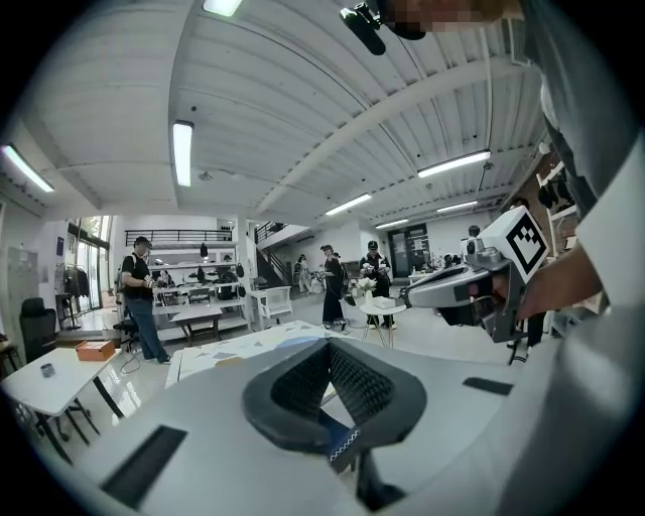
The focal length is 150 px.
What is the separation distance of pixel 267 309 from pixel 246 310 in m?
0.939

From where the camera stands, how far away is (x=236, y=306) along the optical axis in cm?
354.2

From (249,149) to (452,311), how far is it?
103.02 inches

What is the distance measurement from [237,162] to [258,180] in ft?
2.033

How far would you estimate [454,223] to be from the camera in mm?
4184

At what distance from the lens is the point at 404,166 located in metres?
2.384

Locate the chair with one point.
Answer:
(340,436)

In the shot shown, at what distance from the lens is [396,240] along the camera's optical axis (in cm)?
502.6

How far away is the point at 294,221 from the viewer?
4446 mm

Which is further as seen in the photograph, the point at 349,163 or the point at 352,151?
the point at 349,163

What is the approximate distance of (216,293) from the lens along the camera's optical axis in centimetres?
335.5

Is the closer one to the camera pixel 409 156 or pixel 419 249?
pixel 409 156

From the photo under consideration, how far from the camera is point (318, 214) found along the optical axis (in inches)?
179.69

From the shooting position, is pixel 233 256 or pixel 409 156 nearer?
pixel 409 156

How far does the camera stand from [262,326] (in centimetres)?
275.2

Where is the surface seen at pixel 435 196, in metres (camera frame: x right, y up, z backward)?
(3.094, 1.754, -3.506)

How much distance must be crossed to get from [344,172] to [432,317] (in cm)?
321.8

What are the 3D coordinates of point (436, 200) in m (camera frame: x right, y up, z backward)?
(3.343, 1.758, -3.767)
